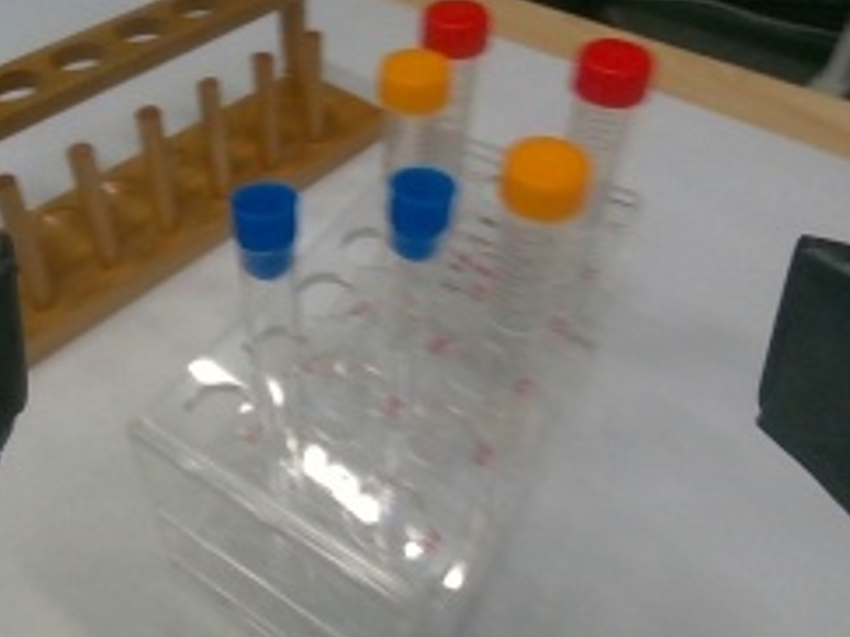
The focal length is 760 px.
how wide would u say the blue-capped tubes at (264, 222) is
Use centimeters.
roughly 1.5cm

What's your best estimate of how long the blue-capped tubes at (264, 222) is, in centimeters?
About 6.2cm, I think.

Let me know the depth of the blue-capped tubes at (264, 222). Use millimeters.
I'd estimate 176mm.

